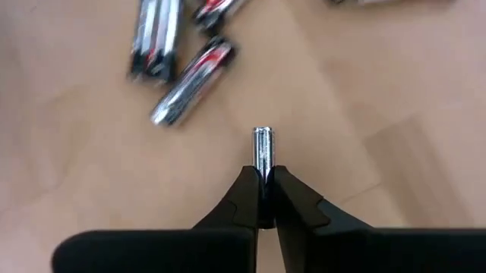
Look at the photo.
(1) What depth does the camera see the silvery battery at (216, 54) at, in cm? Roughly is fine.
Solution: About 11 cm.
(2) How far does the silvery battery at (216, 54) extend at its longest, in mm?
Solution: I'd say 50 mm.
